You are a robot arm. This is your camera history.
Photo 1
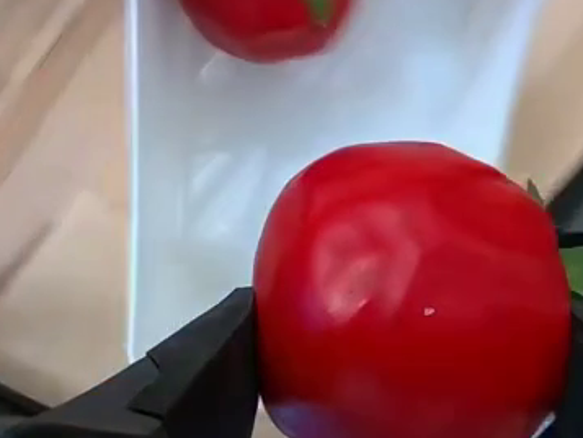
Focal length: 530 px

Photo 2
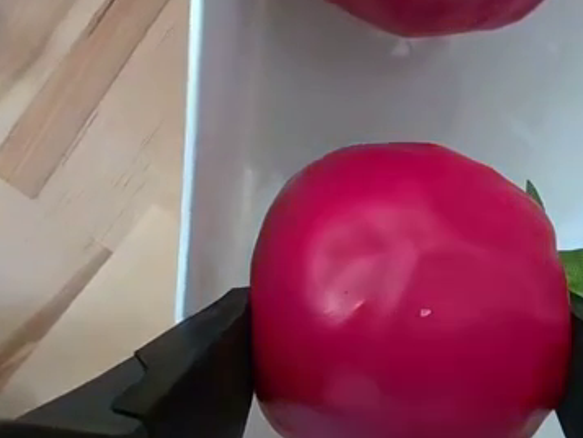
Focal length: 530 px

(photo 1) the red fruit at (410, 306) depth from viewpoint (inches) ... 3.1
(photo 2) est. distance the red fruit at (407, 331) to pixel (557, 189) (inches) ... 4.9
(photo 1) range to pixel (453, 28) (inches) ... 9.5
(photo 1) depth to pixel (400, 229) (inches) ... 3.2
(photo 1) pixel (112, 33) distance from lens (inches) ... 9.0
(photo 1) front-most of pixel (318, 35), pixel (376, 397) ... pixel (376, 397)
